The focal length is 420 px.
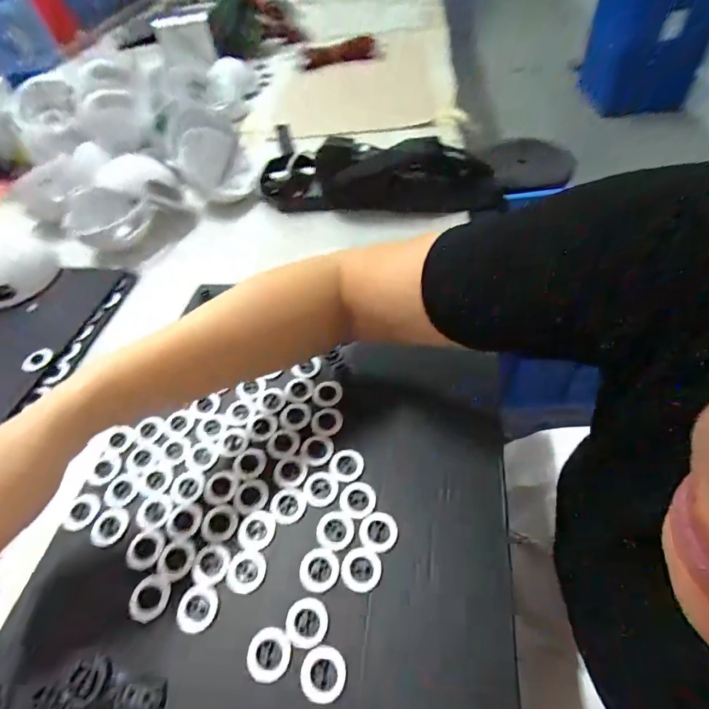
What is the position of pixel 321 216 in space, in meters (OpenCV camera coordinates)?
(-0.049, -0.206, 0.632)

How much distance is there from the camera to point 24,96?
70.6 cm

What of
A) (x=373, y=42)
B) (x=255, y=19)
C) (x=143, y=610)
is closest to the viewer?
(x=143, y=610)

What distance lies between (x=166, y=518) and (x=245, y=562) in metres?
0.080

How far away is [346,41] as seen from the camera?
1050 millimetres

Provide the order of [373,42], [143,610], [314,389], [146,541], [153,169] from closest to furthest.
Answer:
[143,610], [146,541], [314,389], [153,169], [373,42]

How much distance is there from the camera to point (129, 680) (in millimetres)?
281

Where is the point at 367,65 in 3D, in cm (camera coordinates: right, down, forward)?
(3.6, -78.2, 114.7)

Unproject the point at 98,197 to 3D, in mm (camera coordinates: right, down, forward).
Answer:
(-346, -212, 572)

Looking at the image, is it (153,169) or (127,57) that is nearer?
(153,169)

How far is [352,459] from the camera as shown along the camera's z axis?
0.365 metres

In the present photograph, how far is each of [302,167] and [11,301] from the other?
0.426 m

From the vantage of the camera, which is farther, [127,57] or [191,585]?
[127,57]

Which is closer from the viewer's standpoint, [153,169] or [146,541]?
[146,541]

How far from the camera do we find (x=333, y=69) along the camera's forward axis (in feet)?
3.835

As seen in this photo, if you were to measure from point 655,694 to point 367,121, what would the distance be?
5.976 feet

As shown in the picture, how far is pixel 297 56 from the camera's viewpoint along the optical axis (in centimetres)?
107.8

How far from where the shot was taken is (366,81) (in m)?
1.316

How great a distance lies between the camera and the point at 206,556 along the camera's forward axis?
1.075 ft

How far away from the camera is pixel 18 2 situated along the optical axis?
1.431 metres

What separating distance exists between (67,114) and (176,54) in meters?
0.319

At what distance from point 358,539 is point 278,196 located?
0.521m

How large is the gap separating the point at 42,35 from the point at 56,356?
1.813 meters
